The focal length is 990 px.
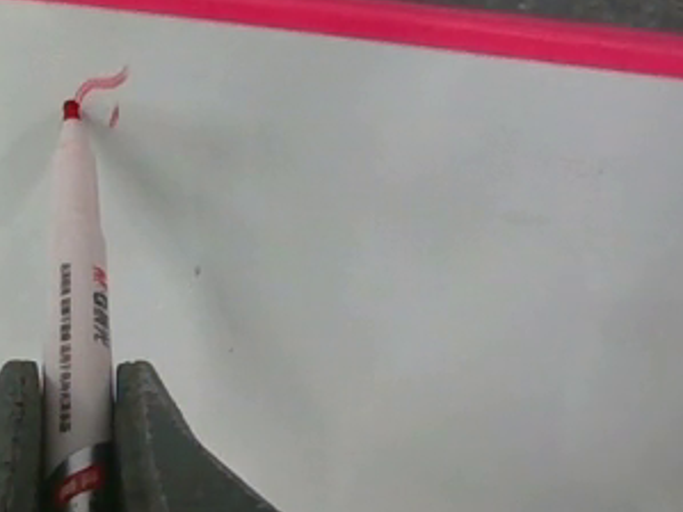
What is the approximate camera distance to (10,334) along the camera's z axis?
0.693 ft

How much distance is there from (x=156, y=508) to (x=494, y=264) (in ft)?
0.38

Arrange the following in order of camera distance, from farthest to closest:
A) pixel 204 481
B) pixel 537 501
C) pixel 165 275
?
pixel 537 501 > pixel 165 275 > pixel 204 481

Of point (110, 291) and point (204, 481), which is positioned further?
point (110, 291)

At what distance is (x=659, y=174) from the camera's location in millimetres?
182

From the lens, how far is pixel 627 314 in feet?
0.66

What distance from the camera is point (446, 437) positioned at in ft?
0.73

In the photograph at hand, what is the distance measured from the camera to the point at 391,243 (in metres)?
0.19

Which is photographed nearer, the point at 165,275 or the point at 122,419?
the point at 122,419

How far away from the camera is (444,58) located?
17.0 centimetres

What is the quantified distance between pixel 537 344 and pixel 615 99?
2.09 inches

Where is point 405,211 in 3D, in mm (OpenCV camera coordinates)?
(11, -8, 188)

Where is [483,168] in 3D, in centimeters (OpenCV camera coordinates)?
(2.3, -1.5, 18.2)

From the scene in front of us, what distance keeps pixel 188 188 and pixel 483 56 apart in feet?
0.19

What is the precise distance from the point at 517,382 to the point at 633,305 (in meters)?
0.03

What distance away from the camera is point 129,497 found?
95mm

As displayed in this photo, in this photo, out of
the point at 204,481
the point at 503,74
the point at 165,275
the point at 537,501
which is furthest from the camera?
the point at 537,501

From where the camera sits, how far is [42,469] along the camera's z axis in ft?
0.35

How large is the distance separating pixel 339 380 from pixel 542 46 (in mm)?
81

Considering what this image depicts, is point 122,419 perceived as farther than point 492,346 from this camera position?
No

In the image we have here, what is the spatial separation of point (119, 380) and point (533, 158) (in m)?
0.09

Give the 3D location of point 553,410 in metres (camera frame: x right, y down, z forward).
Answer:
(0.041, 0.031, 0.215)

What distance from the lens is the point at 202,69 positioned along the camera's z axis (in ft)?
0.56
